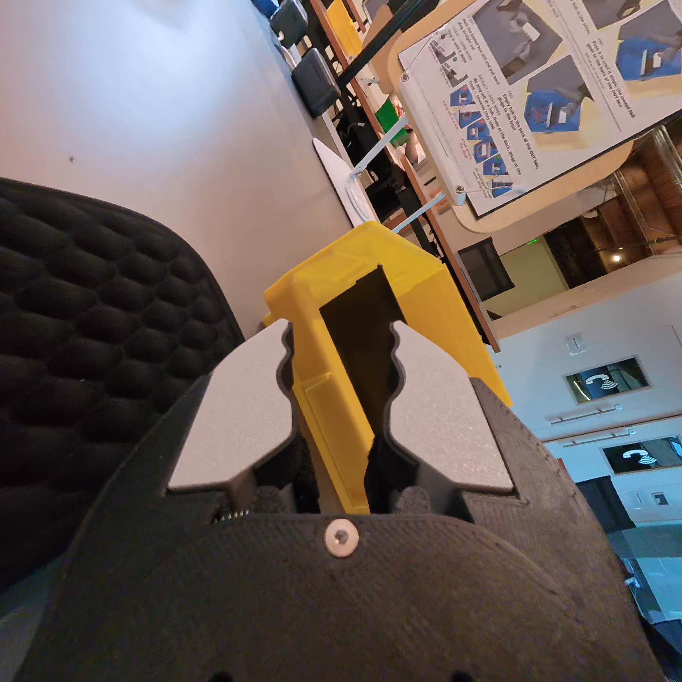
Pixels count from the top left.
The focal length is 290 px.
Query: The spot at pixel (53, 230) or the spot at pixel (601, 503), which one's closer?
Result: Should be the spot at pixel (53, 230).
Query: The spot at pixel (168, 290) or the spot at pixel (132, 114), which one's closer?
Result: Should be the spot at pixel (168, 290).
Query: What's the z-distance of the spot at pixel (613, 541) from the camera (meters)?
Result: 3.90 m from the camera.
Query: From this vantage point, how far off is the spot at pixel (530, 373) (meters)?
Result: Approximately 4.21 m.
